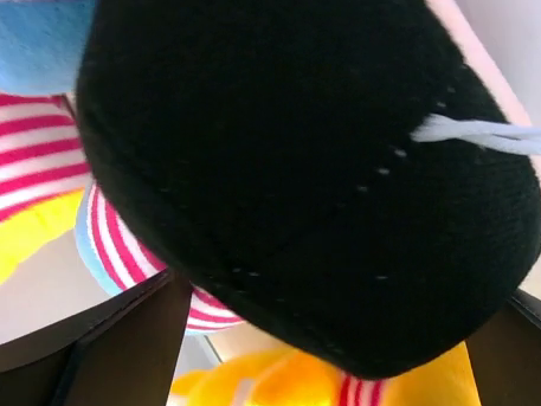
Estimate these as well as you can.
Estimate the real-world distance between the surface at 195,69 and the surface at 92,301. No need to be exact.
approximately 0.27 m
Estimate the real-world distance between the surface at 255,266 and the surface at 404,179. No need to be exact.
approximately 0.03 m
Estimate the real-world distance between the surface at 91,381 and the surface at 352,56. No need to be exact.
approximately 0.08 m
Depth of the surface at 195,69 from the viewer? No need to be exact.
approximately 0.08 m
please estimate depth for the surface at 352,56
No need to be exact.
approximately 0.08 m
